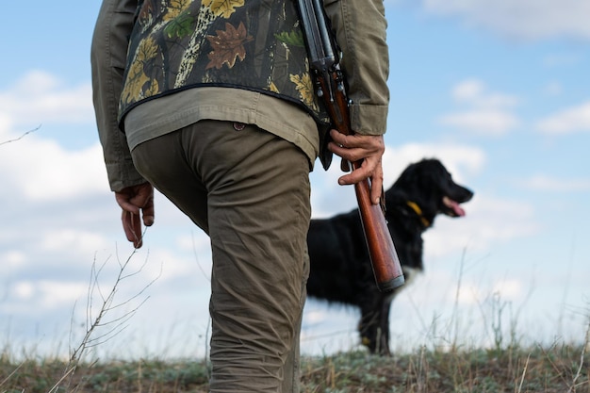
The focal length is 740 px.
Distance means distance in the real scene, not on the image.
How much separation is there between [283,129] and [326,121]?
241mm

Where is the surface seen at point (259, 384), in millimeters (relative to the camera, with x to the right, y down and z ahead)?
(-87, 463, 1834)

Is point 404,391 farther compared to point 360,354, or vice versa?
point 360,354

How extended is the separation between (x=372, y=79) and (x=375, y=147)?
0.65 feet

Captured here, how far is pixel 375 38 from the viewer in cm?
200

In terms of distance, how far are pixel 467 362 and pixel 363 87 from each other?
257 centimetres

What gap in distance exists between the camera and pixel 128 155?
96.4 inches

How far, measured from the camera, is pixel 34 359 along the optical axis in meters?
4.28

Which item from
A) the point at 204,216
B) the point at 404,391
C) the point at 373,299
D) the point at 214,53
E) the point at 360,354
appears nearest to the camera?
the point at 214,53

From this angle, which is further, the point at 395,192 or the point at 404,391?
the point at 395,192

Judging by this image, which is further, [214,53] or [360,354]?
[360,354]

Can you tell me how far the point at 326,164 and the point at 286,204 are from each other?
0.36 m

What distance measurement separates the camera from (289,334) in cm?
194

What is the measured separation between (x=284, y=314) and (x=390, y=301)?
5.59 meters

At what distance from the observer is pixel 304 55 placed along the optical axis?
6.48 feet

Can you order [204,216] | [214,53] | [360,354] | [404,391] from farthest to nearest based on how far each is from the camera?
[360,354]
[404,391]
[204,216]
[214,53]

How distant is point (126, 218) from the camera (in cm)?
268

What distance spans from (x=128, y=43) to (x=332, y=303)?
5563 millimetres

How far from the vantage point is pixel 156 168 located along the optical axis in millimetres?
1991

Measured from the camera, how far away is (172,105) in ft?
6.12

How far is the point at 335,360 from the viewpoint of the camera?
4570 millimetres

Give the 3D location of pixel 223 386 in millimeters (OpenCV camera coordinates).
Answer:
(-175, 468, 1826)

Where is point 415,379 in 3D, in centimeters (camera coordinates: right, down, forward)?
(66, 101, 409)
